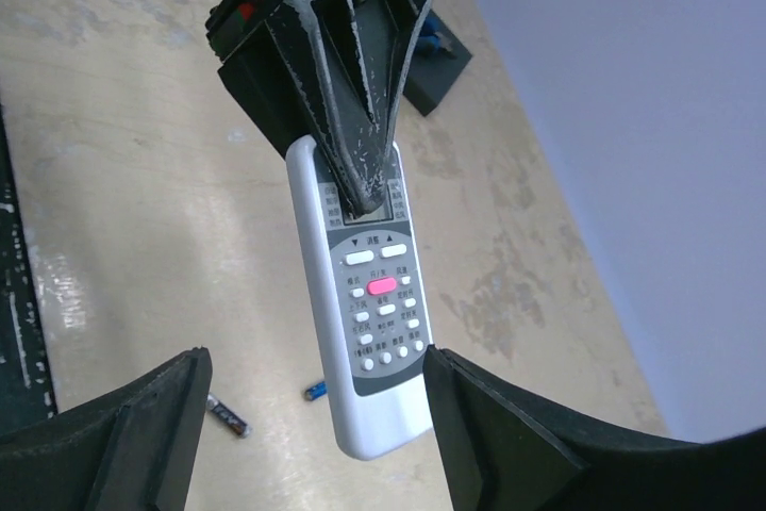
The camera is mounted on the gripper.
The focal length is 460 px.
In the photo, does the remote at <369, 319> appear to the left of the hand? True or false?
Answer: false
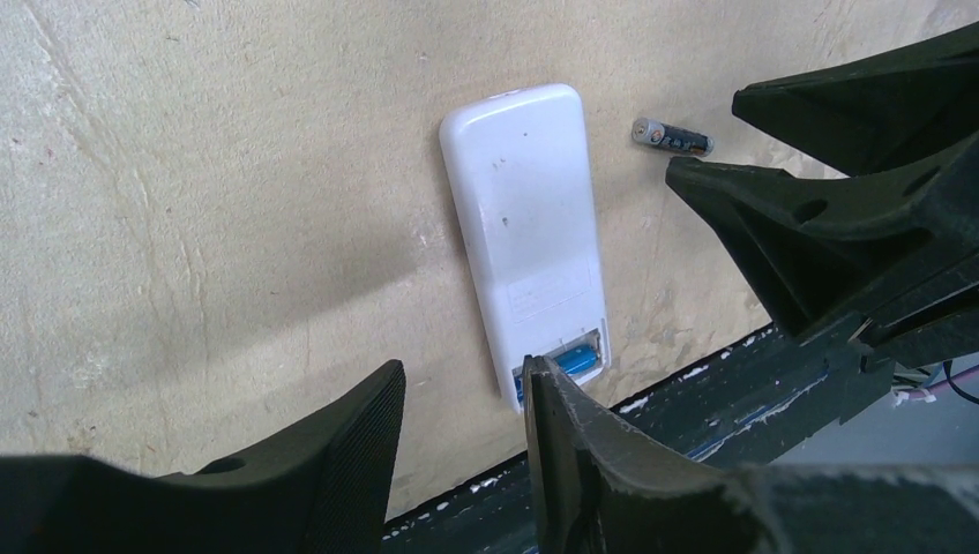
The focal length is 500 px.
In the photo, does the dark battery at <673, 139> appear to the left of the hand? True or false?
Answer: false
